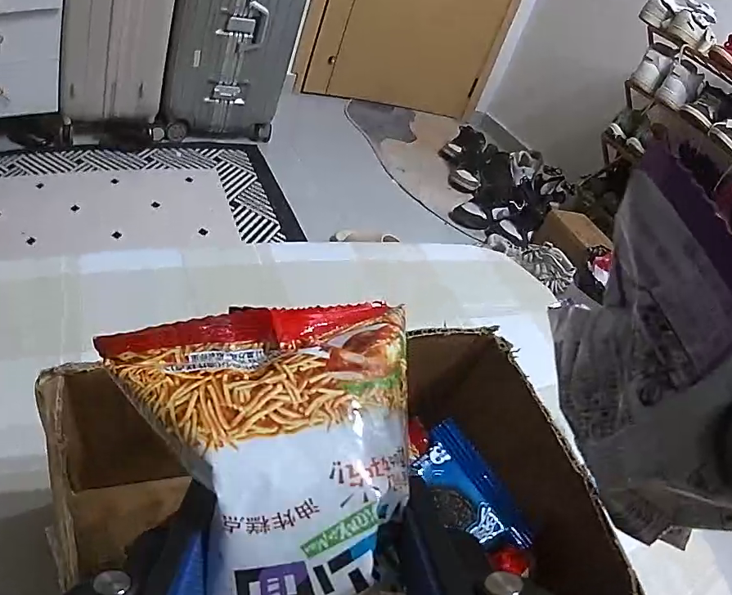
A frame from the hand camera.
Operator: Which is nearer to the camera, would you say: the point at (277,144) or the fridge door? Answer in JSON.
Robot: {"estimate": null}
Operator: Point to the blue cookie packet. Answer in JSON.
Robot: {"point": [467, 492]}
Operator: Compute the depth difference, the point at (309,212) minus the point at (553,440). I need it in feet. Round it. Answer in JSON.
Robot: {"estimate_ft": 4}
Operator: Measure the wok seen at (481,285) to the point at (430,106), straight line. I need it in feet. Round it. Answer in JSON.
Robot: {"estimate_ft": null}
